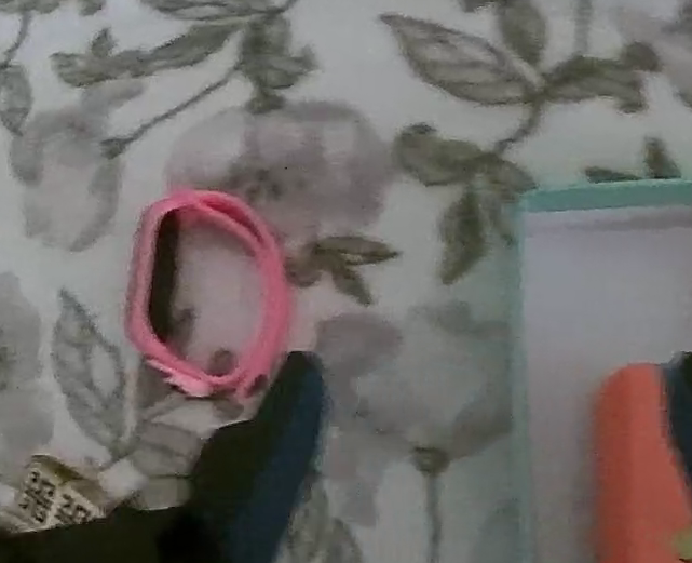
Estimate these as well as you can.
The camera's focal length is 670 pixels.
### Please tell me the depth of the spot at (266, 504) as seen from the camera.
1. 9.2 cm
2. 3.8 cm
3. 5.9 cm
1

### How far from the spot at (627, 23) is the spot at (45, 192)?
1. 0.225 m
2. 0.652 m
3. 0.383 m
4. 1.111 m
1

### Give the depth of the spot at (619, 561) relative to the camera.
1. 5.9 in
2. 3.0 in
1

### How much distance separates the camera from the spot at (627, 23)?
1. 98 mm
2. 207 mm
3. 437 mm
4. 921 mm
2

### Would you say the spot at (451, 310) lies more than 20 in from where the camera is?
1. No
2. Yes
1

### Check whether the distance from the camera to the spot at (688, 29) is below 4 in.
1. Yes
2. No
2

